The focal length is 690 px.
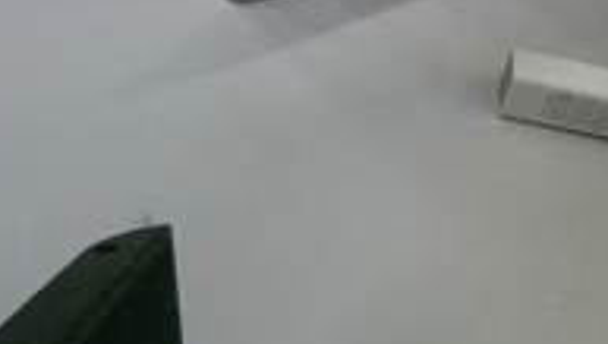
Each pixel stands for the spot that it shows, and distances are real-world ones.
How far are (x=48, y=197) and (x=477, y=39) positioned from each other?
180 millimetres

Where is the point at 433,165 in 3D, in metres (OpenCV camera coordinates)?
(0.044, -0.002, 0.231)

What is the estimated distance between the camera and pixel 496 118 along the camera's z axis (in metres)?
0.254

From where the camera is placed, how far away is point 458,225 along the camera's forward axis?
214mm

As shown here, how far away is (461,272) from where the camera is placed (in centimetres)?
20.1

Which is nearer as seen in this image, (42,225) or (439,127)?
(42,225)

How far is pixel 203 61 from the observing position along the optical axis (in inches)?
9.98

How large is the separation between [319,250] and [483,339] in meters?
0.053

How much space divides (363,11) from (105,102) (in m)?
0.116

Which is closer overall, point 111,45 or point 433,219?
point 433,219

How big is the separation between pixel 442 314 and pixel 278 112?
0.302 feet

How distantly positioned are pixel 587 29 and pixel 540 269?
0.492 feet

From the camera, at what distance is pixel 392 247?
20.4cm

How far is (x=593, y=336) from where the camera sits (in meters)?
0.190

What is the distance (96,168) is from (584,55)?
0.677 feet

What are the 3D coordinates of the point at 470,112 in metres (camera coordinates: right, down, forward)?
(0.063, -0.022, 0.254)

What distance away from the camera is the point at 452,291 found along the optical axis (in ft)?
0.642

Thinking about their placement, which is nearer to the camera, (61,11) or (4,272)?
(4,272)

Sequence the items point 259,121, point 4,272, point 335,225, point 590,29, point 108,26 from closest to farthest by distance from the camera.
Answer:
1. point 4,272
2. point 335,225
3. point 259,121
4. point 108,26
5. point 590,29

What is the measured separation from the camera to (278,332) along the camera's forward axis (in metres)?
0.180

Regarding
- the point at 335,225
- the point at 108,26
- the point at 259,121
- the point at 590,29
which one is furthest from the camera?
the point at 590,29

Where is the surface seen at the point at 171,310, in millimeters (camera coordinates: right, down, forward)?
(-18, 19, 96)

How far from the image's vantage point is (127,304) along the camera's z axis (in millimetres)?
82
